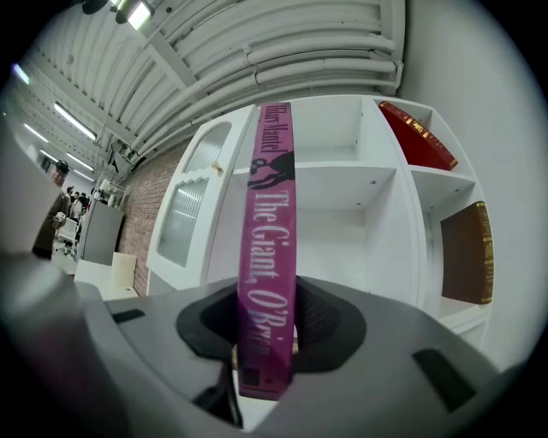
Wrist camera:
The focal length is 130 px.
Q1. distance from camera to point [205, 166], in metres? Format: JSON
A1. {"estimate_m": 0.363}

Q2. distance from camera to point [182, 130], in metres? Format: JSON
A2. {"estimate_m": 1.152}

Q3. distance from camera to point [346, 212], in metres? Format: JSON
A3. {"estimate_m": 0.427}

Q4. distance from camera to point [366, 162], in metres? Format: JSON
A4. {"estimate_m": 0.222}

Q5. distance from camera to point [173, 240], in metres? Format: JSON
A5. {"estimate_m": 0.313}

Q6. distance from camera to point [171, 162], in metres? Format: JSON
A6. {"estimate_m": 1.207}

